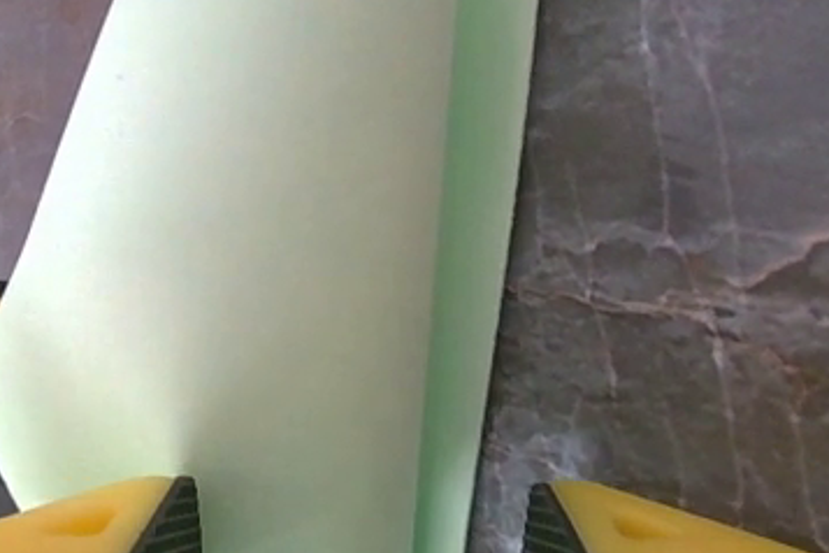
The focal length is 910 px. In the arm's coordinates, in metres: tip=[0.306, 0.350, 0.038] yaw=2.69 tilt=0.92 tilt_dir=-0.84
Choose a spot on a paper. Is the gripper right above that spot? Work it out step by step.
Paper: pixel (224, 317)
Where the gripper would land: (449, 480)
Error right in the picture ~ -0.014 m
Error up in the picture ~ 0.020 m
Picture right, in the arm's axes = (cos(yaw), sin(yaw)) = (cos(2.69), sin(2.69)) = (-0.900, 0.436)
Picture up, in the arm's axes = (-sin(yaw), cos(yaw)) = (-0.436, -0.900)
Move = error right * picture right + error up * picture up = -0.014 * (-0.900, 0.436) + 0.020 * (-0.436, -0.900) = (0.004, -0.024) m
New position = tip + move = (0.306, 0.350) + (0.004, -0.024) = (0.310, 0.326) m
Length of the move = sqrt(0.004**2 + (-0.024)**2) = 0.024 m
Lined up (within 0.02 m)? 0.024 >= 0.02, so no
